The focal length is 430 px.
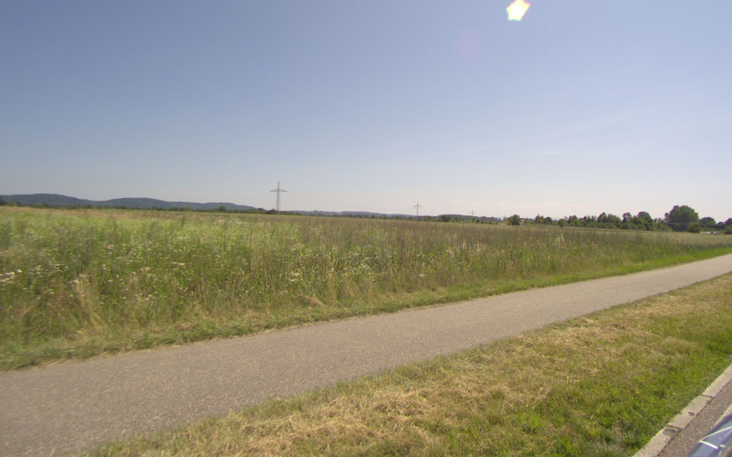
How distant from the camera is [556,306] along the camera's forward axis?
1007 cm

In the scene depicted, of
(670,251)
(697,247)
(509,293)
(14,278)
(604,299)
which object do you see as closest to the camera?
(14,278)

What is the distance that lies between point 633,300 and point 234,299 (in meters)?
9.75

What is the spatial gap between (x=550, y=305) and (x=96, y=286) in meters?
9.88

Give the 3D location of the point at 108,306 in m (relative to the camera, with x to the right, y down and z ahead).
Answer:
(-4.50, 1.31, 7.53)

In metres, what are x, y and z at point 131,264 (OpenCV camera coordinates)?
(-6.29, 0.92, 11.55)

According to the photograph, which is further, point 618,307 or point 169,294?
point 618,307

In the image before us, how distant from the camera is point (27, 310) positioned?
685 centimetres

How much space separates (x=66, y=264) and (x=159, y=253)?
4.57 m

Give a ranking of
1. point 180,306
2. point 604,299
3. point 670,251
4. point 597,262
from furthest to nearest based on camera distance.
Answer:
point 670,251, point 597,262, point 604,299, point 180,306

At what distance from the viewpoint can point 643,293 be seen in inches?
496

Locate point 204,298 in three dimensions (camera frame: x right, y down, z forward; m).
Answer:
(-3.07, 1.27, 8.18)

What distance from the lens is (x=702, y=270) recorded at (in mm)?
20190

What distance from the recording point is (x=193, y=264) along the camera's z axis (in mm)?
14266

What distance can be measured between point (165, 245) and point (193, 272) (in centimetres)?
574

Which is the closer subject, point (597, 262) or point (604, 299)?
point (604, 299)

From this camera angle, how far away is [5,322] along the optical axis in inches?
244

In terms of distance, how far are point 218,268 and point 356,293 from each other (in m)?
4.53

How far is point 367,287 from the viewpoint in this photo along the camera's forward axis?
10.5 meters

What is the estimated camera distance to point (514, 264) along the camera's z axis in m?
16.3

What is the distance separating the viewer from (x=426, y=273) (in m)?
13.0

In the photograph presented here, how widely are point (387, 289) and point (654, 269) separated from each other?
16249 mm

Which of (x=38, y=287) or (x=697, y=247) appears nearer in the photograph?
(x=38, y=287)
